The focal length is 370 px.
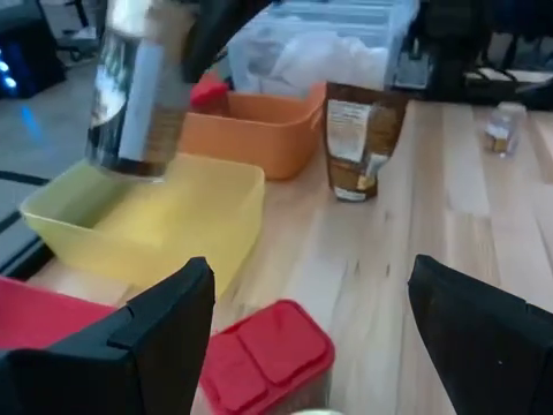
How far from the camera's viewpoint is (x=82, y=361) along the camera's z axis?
46 millimetres

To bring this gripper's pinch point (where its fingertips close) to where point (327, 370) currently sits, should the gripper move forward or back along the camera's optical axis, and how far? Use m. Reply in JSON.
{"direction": "forward", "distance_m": 0.079}

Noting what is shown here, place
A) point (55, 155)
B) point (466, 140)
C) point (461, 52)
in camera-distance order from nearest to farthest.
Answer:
1. point (466, 140)
2. point (461, 52)
3. point (55, 155)

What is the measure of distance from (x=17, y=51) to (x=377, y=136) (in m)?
3.614

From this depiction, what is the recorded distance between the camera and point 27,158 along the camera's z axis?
7.562 feet

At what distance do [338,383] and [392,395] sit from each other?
0.037m

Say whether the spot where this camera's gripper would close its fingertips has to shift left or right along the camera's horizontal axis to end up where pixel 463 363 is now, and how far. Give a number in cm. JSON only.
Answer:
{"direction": "right", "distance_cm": 3.0}

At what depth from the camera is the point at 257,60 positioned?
1.763 ft

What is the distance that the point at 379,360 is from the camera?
10.63 inches

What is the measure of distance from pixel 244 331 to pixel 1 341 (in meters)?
0.221

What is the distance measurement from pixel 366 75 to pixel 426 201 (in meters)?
0.192

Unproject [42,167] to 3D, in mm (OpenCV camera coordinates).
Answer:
(-1396, -237, 2207)

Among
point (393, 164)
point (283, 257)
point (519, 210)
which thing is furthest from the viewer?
point (393, 164)

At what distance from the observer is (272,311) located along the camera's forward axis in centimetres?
20.8

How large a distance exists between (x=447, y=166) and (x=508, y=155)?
3.54 inches

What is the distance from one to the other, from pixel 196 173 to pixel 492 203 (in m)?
0.324

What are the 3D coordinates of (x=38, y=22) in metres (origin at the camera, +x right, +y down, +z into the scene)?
(-2.002, -1.556, 3.122)

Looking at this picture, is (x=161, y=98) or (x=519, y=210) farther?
(x=519, y=210)

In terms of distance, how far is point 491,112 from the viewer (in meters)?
0.592

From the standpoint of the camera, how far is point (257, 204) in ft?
1.133

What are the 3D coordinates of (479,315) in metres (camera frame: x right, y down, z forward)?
(0.040, 0.021, 0.073)

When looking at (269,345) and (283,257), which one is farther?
(283,257)

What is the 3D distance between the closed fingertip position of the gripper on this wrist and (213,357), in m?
0.105

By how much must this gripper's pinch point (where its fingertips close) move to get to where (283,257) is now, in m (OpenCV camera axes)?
(-0.003, 0.027, 0.246)

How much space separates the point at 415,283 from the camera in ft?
0.332

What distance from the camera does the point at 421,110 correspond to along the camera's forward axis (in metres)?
0.609

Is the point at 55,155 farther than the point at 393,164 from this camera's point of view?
Yes
